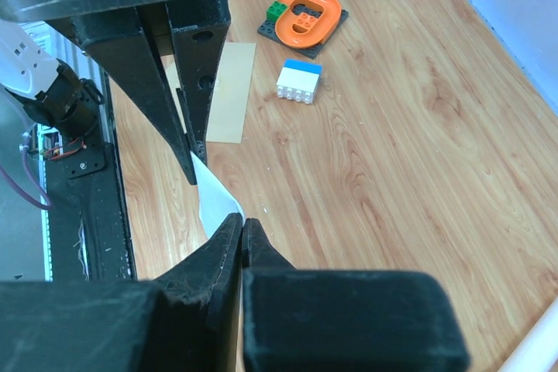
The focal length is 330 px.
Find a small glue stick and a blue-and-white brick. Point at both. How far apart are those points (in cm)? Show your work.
Small glue stick: pixel (532, 349), depth ≈ 38.9 cm
Blue-and-white brick: pixel (300, 73), depth ≈ 56.4 cm
Gap in the image plane ≈ 45.9 cm
Depth gap = 56.4 - 38.9 = 17.5 cm
Distance = √(gap in the image plane² + depth gap²) = √(45.9² + 17.5²) = 49.1 cm
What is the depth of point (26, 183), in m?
0.565
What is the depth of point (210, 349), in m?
0.062
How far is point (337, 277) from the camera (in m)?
0.034
